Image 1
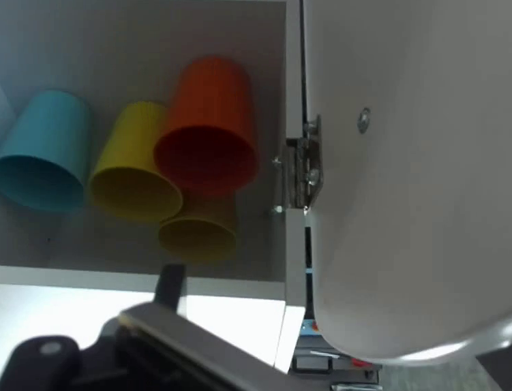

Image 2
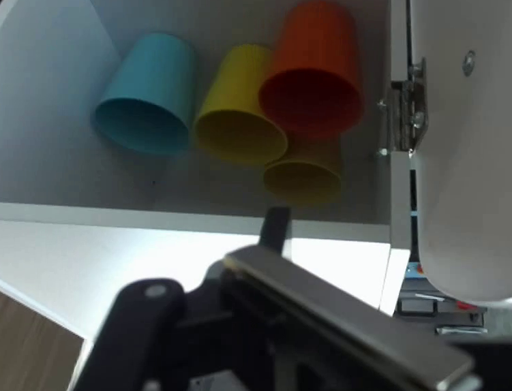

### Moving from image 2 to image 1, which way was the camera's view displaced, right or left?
right

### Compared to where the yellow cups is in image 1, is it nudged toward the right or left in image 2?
right

